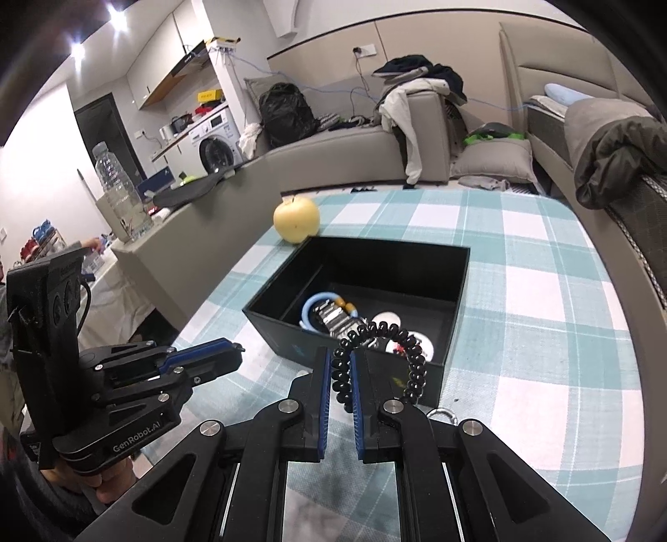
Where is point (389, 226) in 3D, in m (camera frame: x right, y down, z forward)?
(0.077, -0.098, 0.392)

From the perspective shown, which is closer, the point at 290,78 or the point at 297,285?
the point at 297,285

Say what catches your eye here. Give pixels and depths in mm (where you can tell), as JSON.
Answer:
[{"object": "teal-and-white checked tablecloth", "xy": [542, 300], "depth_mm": 214}, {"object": "pale blue cord bracelet", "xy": [312, 310]}, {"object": "bead bracelet", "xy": [375, 358]}, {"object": "pale yellow apple", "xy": [296, 219], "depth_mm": 376}, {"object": "open cardboard box", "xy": [367, 267], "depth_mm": 273}, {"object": "silver metal watch band", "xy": [337, 321]}]

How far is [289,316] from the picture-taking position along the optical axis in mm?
265

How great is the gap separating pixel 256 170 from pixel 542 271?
1.820 ft

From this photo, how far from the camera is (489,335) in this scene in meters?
0.210

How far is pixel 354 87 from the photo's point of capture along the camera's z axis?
1365 millimetres

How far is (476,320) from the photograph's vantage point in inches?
8.95

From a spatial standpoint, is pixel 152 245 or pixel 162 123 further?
pixel 162 123

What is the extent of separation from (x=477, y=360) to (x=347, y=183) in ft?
4.730

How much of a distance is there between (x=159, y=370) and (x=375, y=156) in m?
1.368

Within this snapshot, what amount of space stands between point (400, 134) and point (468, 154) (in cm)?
43.0

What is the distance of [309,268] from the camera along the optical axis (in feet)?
0.938

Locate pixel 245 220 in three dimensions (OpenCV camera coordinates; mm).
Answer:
(-200, -143, 498)

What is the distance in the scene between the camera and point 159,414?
97 mm

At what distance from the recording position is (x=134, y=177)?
7.411ft

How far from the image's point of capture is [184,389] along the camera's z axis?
126 millimetres
